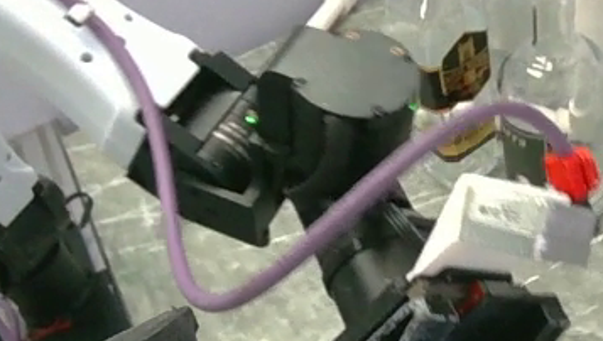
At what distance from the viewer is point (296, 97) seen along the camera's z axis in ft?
1.04

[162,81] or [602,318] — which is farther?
[602,318]

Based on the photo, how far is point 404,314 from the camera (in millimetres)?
284

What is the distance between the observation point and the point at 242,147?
37.4 cm

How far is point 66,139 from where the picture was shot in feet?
3.04

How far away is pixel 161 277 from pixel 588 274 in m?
0.39

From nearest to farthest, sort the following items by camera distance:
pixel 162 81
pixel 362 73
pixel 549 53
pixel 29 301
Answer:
1. pixel 362 73
2. pixel 162 81
3. pixel 549 53
4. pixel 29 301

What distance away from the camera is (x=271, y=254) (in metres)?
0.70

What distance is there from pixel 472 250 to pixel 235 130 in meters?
0.14

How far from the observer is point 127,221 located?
2.590ft

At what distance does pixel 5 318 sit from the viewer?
0.70m

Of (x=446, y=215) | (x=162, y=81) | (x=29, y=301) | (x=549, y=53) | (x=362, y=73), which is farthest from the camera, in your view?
(x=29, y=301)

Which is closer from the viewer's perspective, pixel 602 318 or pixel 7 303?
pixel 602 318

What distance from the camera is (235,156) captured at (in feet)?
1.23

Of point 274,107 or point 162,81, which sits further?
point 162,81

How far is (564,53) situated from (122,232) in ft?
1.55

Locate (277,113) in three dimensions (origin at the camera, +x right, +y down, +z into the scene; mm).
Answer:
(-9, -25, 339)

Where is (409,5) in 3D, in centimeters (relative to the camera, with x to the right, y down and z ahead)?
(8.7, -12.9, 58.4)

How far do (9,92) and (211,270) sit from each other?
0.37 meters

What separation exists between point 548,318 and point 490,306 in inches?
1.40

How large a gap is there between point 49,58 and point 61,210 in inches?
11.45

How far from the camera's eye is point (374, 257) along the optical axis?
1.131 ft

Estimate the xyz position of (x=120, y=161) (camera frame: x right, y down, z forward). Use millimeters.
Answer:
(-90, -4, 398)
